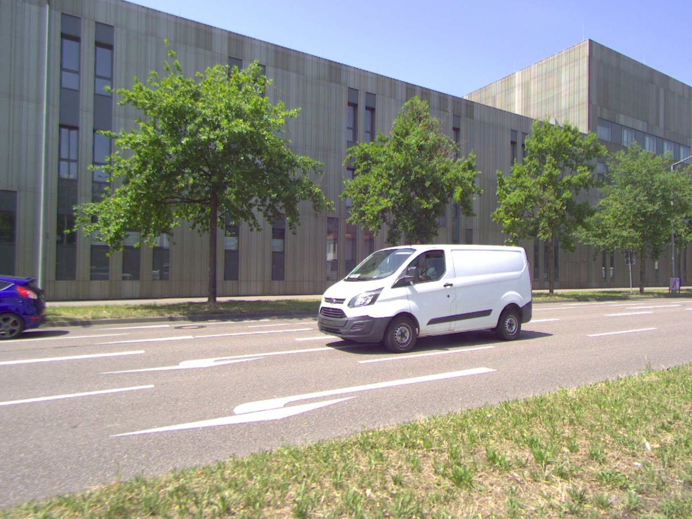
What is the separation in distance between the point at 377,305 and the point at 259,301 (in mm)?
11255

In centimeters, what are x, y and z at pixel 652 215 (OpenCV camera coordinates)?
(2033, -280, 2906)

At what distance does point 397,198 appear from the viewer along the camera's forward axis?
21692mm

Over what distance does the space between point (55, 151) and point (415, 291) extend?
62.5 feet

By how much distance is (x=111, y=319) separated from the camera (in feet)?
43.0

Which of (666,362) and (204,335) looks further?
(204,335)

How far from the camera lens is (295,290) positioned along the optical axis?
2531cm

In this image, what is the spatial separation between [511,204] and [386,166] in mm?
9254

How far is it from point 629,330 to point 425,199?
9.85m

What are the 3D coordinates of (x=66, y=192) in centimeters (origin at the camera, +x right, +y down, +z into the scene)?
(-1252, -286, 1964)

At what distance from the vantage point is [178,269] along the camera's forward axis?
72.1 feet

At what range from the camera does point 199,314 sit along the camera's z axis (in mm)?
14471

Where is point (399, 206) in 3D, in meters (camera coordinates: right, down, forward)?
(2.61, -2.48, 21.41)

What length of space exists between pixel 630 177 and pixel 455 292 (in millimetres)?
29140

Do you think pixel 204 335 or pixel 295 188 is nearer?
pixel 204 335

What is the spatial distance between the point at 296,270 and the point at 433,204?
359 inches

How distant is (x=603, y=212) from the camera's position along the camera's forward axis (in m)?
30.3

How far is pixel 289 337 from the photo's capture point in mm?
9070

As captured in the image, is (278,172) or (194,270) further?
(194,270)

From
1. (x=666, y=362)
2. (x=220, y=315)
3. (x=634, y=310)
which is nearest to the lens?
(x=666, y=362)

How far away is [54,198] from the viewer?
19461mm

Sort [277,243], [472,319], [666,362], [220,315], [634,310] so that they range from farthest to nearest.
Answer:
[277,243] > [634,310] > [220,315] > [472,319] > [666,362]

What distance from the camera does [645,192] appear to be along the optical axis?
1160 inches
